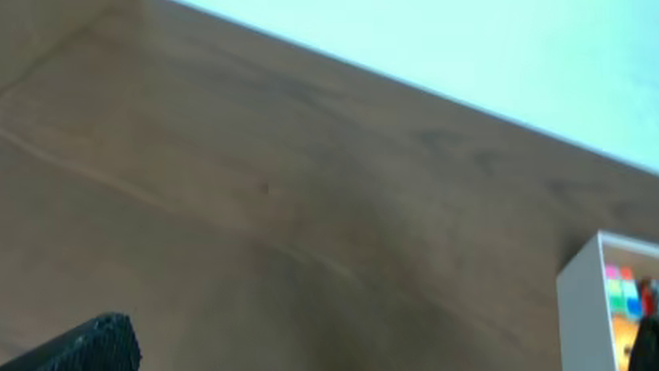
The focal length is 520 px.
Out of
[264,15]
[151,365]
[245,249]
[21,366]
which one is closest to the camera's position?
[21,366]

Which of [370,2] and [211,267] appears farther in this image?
[370,2]

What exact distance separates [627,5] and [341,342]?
20.13 inches

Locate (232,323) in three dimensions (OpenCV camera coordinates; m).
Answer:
(-0.097, 0.139, 0.545)

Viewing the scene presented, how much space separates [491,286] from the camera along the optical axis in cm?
59.9

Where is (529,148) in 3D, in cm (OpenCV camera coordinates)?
(29.4, -5.4, 74.1)

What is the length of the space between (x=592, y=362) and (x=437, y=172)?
0.299 metres

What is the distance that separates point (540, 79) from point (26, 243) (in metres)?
0.660

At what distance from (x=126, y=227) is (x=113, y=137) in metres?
0.137

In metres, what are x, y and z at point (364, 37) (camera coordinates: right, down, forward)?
(0.053, -0.222, 0.772)

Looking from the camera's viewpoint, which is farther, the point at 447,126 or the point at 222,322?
the point at 447,126

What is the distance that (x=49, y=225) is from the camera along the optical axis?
590 millimetres

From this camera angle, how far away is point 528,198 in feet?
2.247

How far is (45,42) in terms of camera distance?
73.1cm

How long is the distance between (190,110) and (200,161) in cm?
9.0

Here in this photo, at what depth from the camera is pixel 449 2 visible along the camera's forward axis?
67.5cm

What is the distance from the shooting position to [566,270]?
0.591m

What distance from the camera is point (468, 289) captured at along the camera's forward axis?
59.4 cm

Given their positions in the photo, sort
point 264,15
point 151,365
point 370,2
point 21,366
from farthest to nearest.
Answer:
point 264,15 → point 370,2 → point 151,365 → point 21,366

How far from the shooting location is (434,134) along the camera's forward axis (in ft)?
2.414

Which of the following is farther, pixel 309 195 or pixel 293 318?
pixel 309 195

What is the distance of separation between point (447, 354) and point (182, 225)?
1.059ft

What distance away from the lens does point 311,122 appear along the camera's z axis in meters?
0.723
